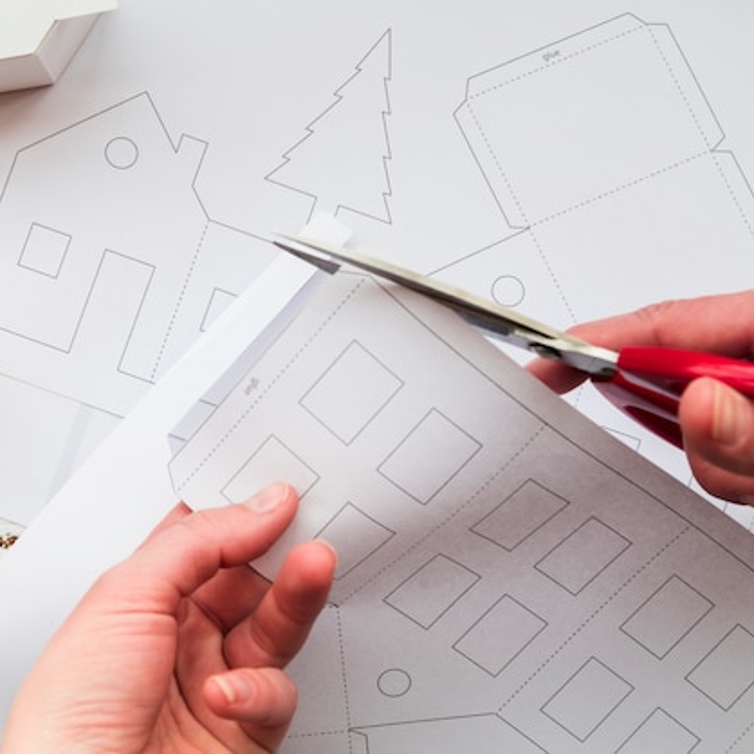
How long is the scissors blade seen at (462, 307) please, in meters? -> 0.104 m.
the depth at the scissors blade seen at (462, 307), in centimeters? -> That's 41.4 cm.
